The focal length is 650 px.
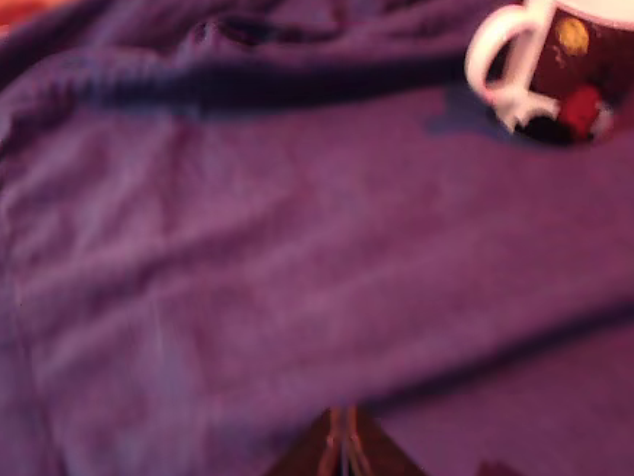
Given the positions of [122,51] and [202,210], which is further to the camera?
[122,51]

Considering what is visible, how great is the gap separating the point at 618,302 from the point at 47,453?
23.6 cm

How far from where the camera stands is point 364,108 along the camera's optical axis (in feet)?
1.250

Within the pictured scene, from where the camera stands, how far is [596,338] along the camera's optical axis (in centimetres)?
27.6

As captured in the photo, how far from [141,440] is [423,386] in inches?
4.16

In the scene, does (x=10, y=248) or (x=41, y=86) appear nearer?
(x=10, y=248)

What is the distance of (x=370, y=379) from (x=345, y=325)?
0.097ft

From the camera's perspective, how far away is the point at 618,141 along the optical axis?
15.13 inches

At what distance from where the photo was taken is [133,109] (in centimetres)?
34.2

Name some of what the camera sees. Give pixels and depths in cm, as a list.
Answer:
- coffee cup (580, 45): 33.4 cm

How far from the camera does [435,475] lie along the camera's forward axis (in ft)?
0.743

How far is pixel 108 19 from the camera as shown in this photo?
0.354 metres

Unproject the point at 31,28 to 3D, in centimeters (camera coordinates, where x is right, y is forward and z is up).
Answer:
(-13.9, 32.9, 10.2)

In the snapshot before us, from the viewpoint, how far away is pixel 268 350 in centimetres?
25.4

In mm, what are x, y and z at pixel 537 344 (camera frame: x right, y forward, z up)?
(91, 269, -44)

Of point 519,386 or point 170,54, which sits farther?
point 170,54

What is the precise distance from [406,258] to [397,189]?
0.048m

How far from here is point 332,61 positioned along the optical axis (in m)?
0.358
